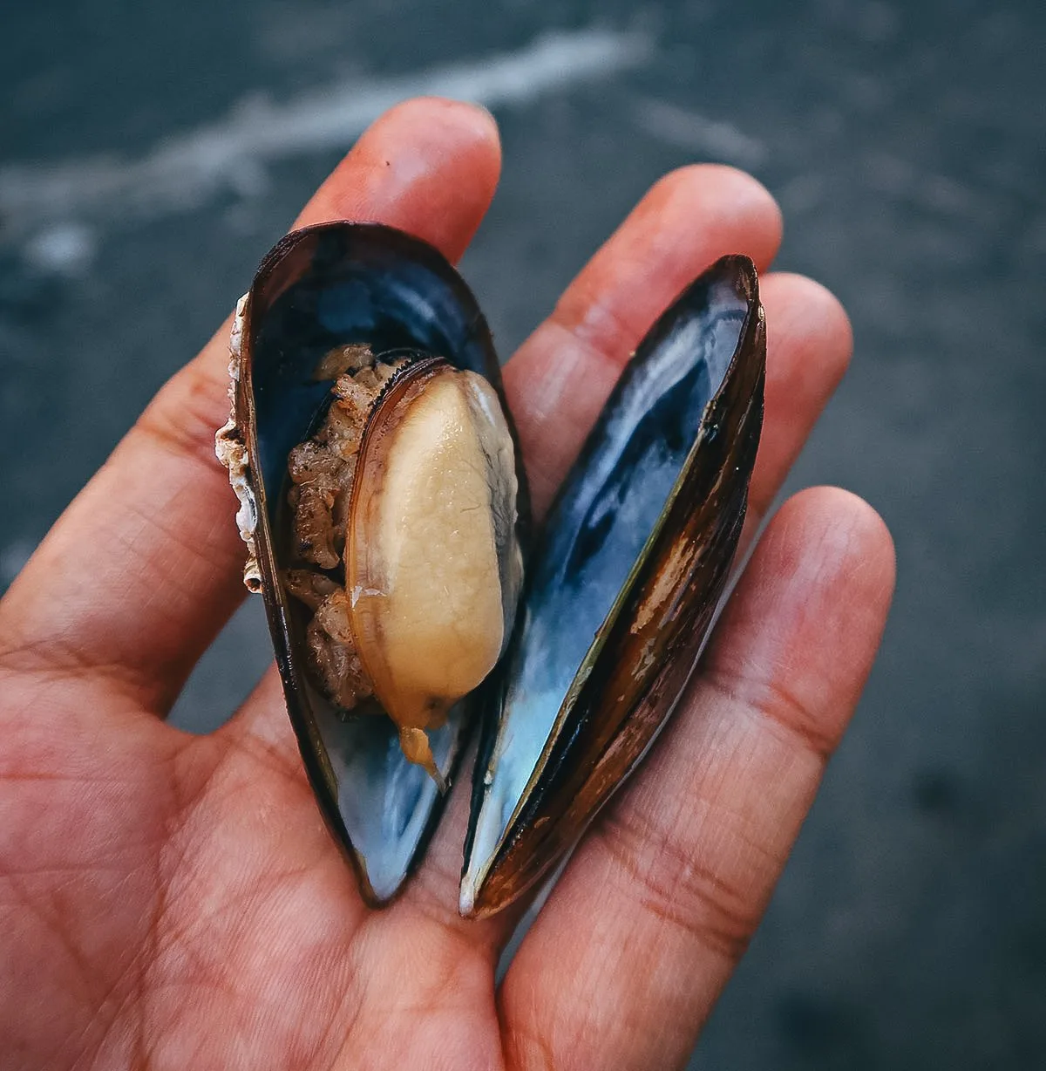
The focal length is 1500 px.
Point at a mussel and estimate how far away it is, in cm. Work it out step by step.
Position in the image: (463, 549)
Edges: (431, 248), (516, 897)
Size in the image = √((516 - 431)² + (897 - 248)²) = 655 px
Actual size ≈ 6.3 cm
Distance from the camera = focal length · actual size / size in the image = 1500 · 6.3 / 655 = 14.4 cm
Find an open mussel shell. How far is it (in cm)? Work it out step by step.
Position in the image: (254, 453)
Edges: (336, 223), (367, 897)
Size in the image = √((367 - 336)² + (897 - 223)²) = 675 px
Actual size ≈ 6.7 cm
Distance from the camera = focal length · actual size / size in the image = 1500 · 6.7 / 675 = 14.9 cm
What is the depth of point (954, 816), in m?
0.20
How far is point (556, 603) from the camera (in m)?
0.16
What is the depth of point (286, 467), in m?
0.15
